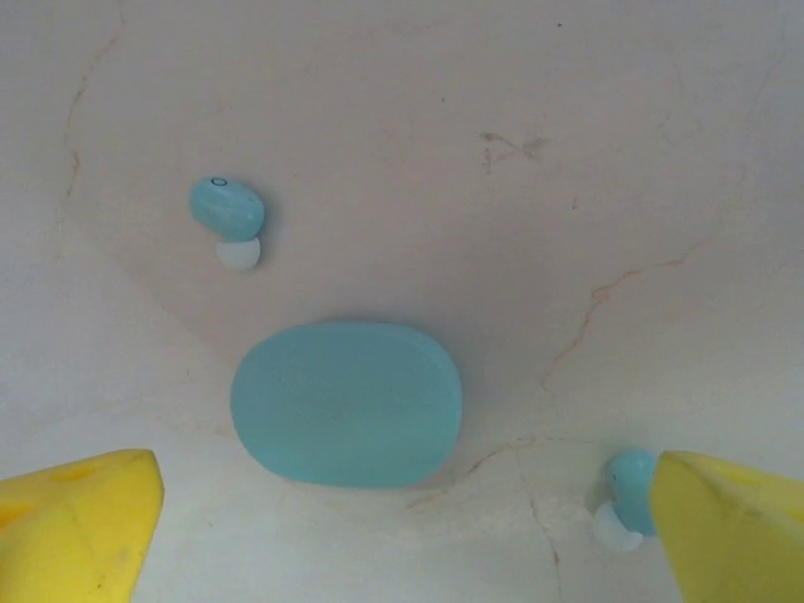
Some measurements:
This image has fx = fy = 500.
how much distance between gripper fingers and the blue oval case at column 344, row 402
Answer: 32 mm.
